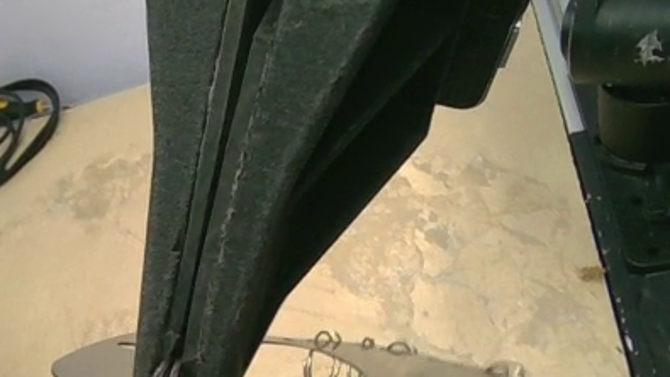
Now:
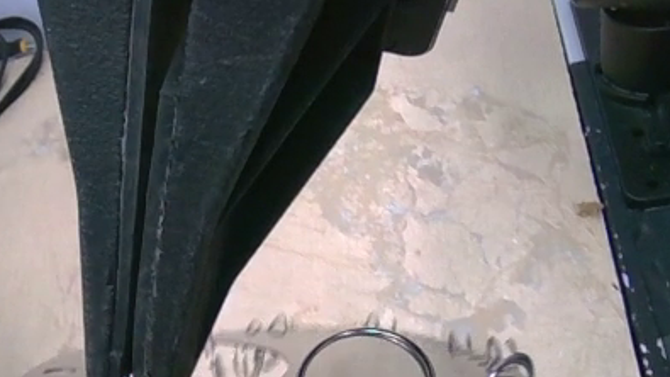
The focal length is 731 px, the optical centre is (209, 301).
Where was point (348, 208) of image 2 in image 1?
[357, 269]
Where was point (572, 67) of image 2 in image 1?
[572, 136]
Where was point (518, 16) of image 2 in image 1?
[518, 87]
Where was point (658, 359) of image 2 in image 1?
out of view
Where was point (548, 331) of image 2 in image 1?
out of view
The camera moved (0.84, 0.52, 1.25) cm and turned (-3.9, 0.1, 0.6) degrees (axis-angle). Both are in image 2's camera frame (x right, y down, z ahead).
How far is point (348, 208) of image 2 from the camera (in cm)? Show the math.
Match in image 1: (357, 269)
Lens distortion: small
Without the rotation = (357, 269) rotated by (3.9, -0.1, -0.6) degrees = (356, 217)
Parallax in y = 217 − 208 = 9 px, too small to triangulate
Depth ≈ 50.8 cm
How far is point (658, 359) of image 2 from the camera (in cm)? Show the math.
Match in image 1: out of view, so can't triangulate
Depth ≈ 37.3 cm
